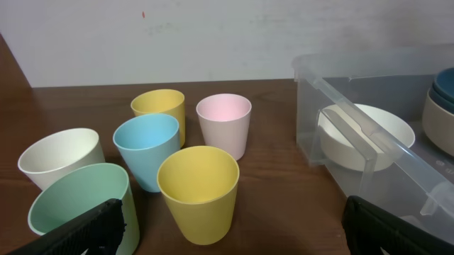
Operator: Would turning the camera to the left make the container at <381, 78> drift toward the edge of the frame?
Robot: yes
Operator: Would lifting the blue bowl at <443, 84> straight up in the picture leave it on the left side of the image?
Robot: no
